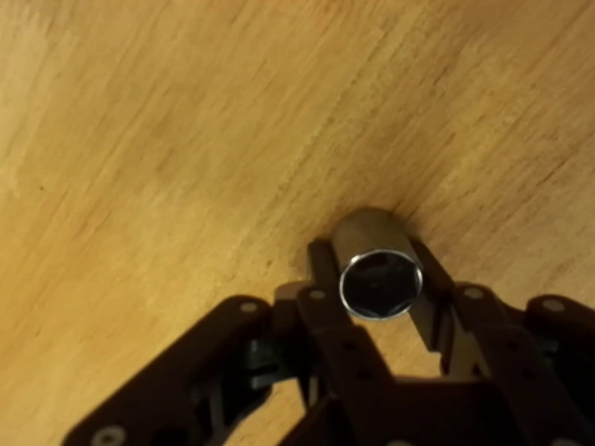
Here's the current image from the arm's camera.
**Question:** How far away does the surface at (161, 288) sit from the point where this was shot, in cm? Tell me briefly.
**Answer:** Somewhere near 17.9 cm.

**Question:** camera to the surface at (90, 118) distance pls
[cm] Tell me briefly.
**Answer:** The surface at (90, 118) sits about 15.3 cm away.

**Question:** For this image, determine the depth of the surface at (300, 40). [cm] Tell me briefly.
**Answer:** I'd say 14.0 cm.

